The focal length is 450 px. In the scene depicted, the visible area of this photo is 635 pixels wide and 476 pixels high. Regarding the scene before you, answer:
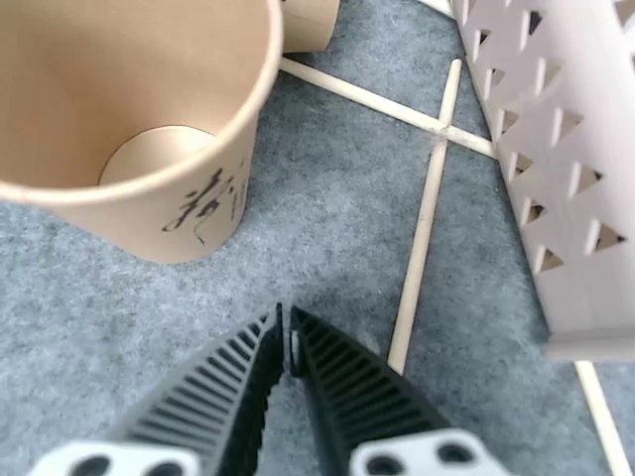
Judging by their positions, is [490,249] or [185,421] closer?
[185,421]

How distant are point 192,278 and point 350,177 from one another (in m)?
0.072

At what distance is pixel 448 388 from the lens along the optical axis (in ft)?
0.514

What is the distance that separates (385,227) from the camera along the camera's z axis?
0.172 m

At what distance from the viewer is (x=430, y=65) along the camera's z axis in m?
0.195

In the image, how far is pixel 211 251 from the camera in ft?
0.538

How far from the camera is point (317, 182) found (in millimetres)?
176

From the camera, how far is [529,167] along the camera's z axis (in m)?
0.155

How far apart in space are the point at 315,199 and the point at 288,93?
0.048m

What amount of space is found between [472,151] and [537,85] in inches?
1.75

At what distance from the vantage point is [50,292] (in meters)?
0.157

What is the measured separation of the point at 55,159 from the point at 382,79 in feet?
0.422

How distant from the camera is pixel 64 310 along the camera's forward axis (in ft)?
0.511

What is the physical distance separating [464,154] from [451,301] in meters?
0.062

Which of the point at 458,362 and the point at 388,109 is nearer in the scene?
the point at 458,362

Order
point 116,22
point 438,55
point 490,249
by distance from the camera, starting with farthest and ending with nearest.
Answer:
point 438,55 > point 490,249 > point 116,22

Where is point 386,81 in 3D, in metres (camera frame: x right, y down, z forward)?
(0.030, -0.067, 0.191)

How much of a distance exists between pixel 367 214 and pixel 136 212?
0.333 feet

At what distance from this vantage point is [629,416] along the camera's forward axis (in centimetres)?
15.8

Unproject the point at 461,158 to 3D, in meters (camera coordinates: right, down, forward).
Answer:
(0.059, -0.033, 0.183)

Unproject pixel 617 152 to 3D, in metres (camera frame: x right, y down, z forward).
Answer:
(0.075, -0.022, 0.113)

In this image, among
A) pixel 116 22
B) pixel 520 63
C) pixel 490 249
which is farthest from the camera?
pixel 490 249

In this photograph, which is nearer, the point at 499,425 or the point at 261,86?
the point at 261,86
